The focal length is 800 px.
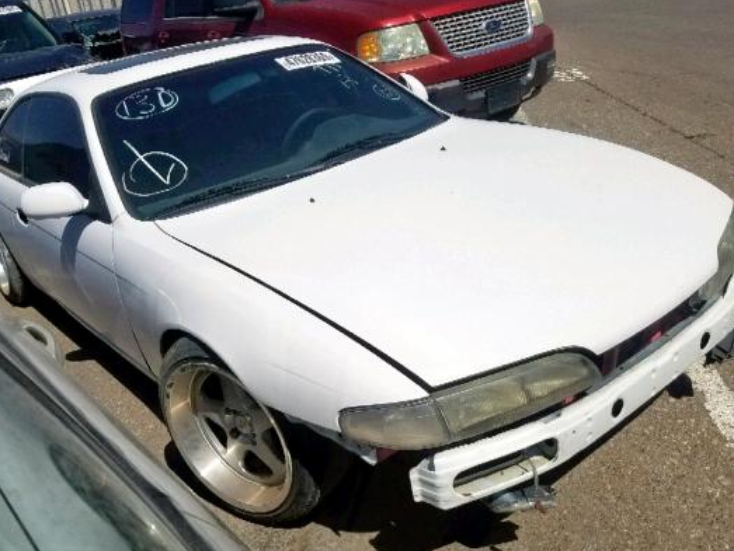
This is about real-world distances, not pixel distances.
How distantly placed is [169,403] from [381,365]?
1039 mm

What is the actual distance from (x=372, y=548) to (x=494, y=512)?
19.7 inches

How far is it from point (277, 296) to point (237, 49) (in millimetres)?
1800

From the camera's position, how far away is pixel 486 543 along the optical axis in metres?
2.49

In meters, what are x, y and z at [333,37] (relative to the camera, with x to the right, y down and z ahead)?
(-0.24, -1.71, 5.73)

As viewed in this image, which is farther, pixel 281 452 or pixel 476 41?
pixel 476 41

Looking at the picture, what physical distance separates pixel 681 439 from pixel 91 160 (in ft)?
8.05

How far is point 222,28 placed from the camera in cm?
659

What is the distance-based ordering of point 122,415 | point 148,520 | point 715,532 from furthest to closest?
1. point 122,415
2. point 715,532
3. point 148,520

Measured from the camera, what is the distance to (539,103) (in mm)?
7678

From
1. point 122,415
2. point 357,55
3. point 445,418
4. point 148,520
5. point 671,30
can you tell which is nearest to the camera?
point 148,520

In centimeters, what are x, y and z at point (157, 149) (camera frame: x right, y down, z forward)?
(-83, -50, 313)

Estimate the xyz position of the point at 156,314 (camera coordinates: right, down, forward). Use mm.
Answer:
(-726, 136, 2727)

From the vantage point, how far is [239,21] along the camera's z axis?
646 centimetres

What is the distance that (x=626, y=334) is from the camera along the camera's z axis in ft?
7.42

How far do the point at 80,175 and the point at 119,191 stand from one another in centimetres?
37

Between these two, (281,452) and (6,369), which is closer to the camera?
(6,369)

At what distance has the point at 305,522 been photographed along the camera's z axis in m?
2.65

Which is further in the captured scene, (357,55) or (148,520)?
(357,55)

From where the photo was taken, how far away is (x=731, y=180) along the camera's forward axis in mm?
5115

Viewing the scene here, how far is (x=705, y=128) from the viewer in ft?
20.7

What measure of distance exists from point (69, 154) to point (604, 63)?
23.6 ft

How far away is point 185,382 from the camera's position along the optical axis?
8.88 feet
